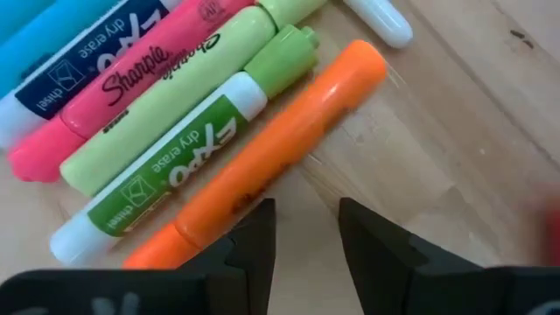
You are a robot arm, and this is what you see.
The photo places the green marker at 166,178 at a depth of 10.1 centimetres.
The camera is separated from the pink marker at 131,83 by 10.5 centimetres.
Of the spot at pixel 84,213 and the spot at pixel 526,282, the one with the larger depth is the spot at pixel 84,213.
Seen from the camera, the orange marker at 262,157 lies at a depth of 9.7 centimetres.
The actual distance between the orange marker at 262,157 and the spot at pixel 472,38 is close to 9.6 centimetres.
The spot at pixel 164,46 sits 10.3 centimetres from the camera.
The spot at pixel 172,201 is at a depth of 11.3 centimetres.
